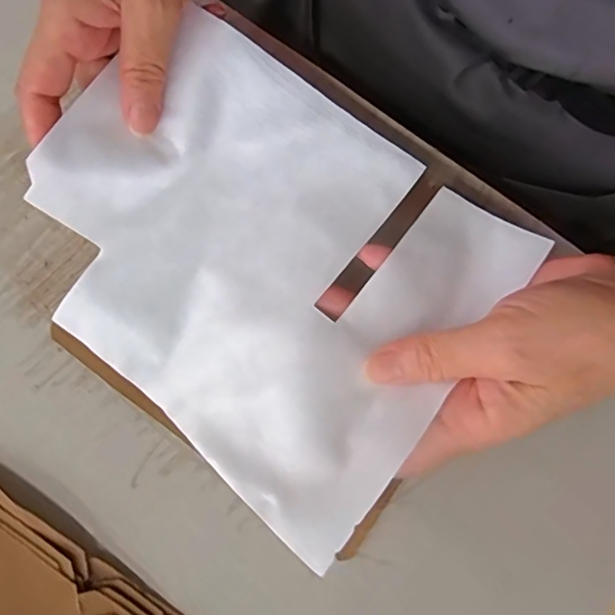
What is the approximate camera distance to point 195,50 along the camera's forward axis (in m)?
0.254

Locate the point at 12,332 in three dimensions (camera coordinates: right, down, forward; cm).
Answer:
(-15.3, 1.2, 27.6)

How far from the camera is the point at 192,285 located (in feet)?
0.903

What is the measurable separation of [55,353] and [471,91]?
0.269 metres

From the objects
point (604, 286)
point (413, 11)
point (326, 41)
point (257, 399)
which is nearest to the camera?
point (604, 286)

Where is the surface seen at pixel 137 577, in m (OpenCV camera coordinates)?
(-0.080, 0.125, 0.264)

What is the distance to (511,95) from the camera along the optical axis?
0.994 feet

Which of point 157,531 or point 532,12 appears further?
point 157,531

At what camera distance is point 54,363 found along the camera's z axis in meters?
0.276

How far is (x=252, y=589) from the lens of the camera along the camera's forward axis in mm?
272

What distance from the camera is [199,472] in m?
0.274

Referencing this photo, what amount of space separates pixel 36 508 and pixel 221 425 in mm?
99

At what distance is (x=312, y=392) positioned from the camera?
0.245 metres

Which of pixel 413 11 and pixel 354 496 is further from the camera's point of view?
pixel 413 11

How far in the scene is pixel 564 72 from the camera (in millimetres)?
235

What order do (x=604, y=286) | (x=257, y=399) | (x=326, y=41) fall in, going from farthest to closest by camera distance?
(x=326, y=41) > (x=257, y=399) > (x=604, y=286)

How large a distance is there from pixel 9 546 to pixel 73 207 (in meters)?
0.158

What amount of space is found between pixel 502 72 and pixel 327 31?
0.129 metres

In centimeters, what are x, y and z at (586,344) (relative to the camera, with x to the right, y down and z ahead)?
(10.2, 1.2, 20.7)

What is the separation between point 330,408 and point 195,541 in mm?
96

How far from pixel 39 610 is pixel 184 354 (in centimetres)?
12.6

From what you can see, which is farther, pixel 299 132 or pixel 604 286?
pixel 299 132

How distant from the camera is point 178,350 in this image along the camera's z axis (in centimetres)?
27.3
